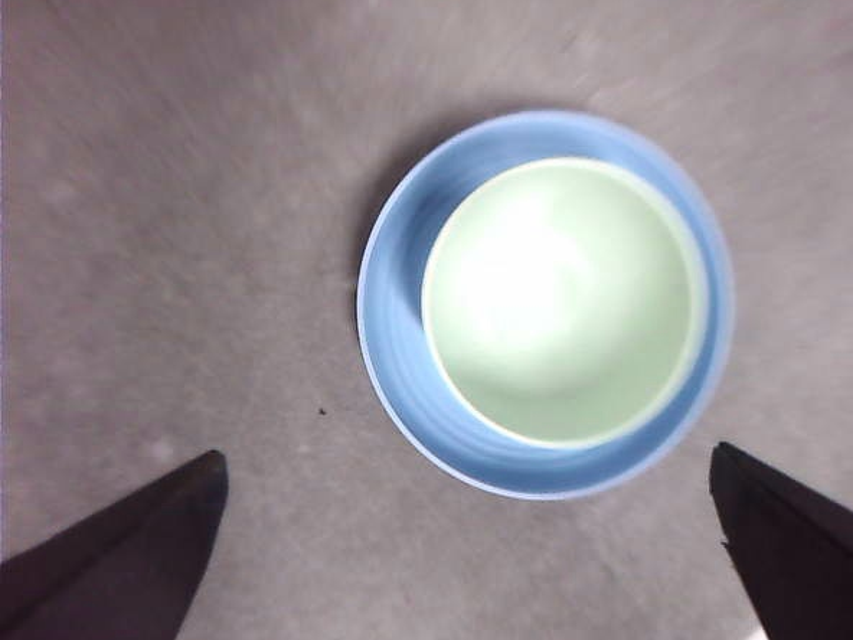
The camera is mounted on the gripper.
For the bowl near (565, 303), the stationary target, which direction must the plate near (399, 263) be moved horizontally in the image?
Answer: right
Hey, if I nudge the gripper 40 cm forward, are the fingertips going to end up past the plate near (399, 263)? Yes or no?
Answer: Yes
